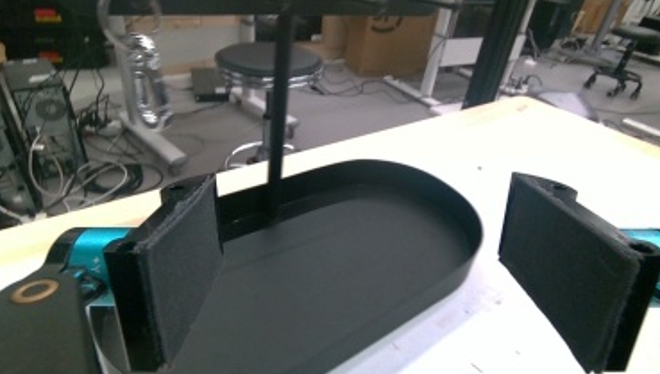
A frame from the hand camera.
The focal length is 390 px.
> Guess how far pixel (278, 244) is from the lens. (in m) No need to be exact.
Pixel (278, 244) sits about 0.32 m away.
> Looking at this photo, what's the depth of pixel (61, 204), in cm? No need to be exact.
Roughly 125 cm from the viewpoint.
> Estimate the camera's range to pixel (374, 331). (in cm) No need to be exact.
Roughly 24 cm.
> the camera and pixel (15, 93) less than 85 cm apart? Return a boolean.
False
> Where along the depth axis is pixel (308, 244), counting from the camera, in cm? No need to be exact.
It's 32 cm away.
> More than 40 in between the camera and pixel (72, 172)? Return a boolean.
True
